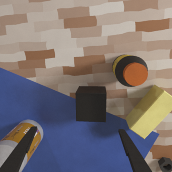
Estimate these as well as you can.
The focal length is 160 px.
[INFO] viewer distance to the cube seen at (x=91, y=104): 0.268 m
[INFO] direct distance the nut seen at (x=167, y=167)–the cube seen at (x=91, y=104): 0.226 m
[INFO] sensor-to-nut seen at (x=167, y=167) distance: 0.337 m
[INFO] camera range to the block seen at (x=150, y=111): 0.269 m
